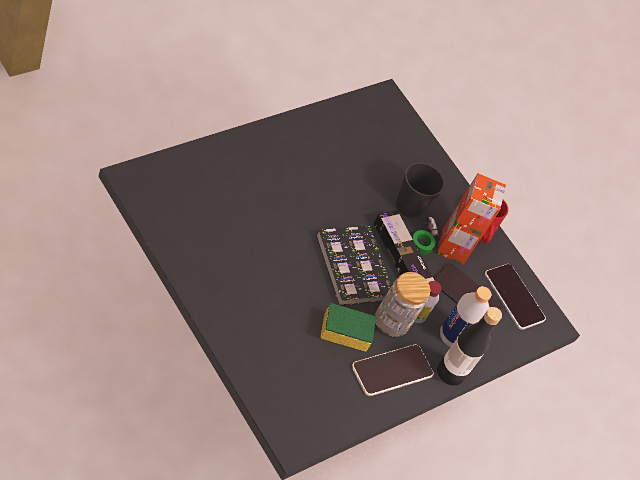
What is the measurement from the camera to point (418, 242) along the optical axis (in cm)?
290.6

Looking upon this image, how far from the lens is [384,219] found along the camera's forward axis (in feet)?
9.48

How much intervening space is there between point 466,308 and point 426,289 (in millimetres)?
92

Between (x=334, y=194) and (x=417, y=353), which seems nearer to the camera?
(x=417, y=353)

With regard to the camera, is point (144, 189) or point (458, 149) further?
point (458, 149)

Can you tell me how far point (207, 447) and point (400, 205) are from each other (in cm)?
77.9

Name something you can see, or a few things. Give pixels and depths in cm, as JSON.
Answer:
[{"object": "box", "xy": [471, 218], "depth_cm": 281.2}]

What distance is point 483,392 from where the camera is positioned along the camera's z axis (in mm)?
3567

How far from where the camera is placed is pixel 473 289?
9.483ft

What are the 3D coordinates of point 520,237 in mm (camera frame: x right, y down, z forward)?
(573, -7, 3907)

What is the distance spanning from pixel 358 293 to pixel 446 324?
0.19 meters

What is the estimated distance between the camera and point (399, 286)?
2.67 m

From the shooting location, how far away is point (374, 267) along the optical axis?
283.2cm

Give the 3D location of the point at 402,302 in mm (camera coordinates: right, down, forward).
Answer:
(161, 122, 2676)

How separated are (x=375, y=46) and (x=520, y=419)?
1276 millimetres

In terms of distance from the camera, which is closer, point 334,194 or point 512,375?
point 334,194

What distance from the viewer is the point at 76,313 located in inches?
131.99

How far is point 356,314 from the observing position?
8.948 feet
